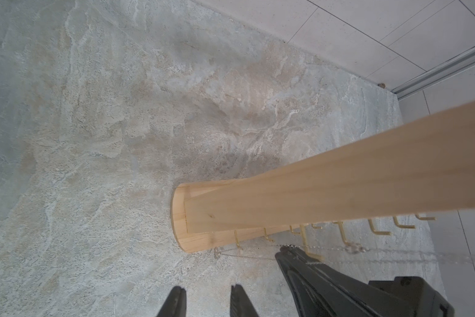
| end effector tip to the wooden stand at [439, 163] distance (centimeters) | 9.3 |
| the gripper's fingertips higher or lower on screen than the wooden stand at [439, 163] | lower |
